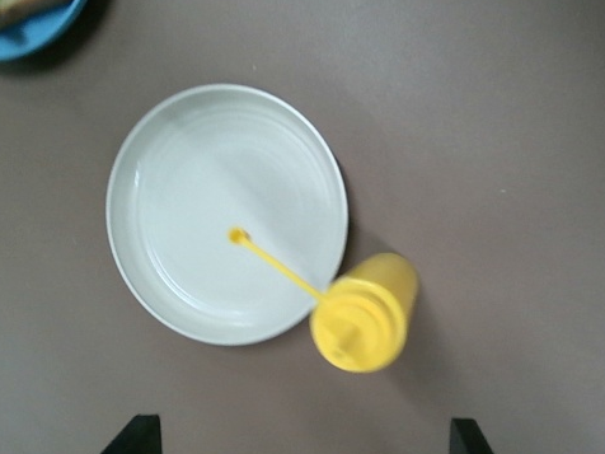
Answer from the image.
Suppose you trimmed away the left half of the picture. Would most of the blue plate at pixel <22, 38> remain?
a) no b) yes
Answer:
a
Facing the lens head-on, would the blue plate at pixel <22, 38> be off to your right or left?
a) right b) left
Answer:
a
